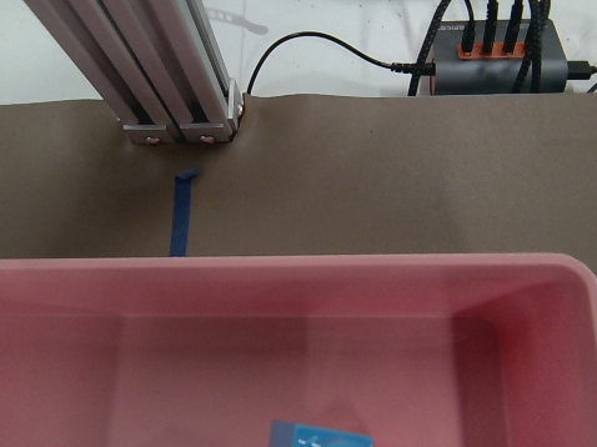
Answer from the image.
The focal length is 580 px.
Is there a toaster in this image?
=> no
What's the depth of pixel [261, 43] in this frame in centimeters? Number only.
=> 49.1
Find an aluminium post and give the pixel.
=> [139, 46]
